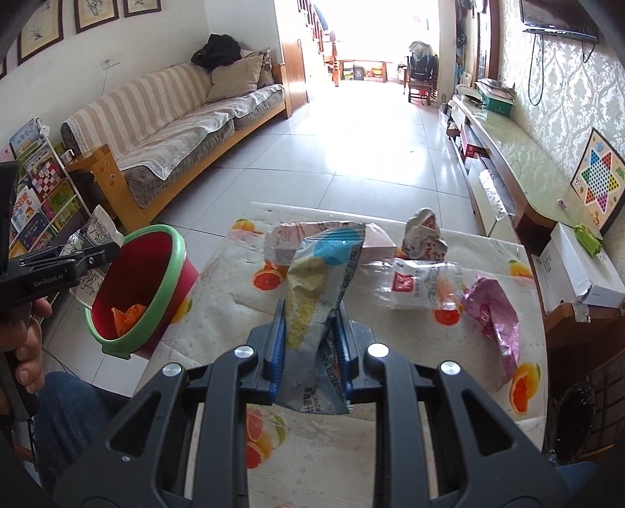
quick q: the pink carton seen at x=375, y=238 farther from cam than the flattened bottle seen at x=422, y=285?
Yes

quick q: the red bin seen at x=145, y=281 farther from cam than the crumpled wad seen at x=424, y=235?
Yes

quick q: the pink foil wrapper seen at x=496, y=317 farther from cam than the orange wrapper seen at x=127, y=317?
No

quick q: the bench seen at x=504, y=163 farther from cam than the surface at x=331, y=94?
No

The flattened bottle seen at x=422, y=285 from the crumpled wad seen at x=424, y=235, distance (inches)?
About 3.1 inches, straight-line.

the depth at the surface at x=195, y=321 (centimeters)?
29.1 centimeters, roughly.

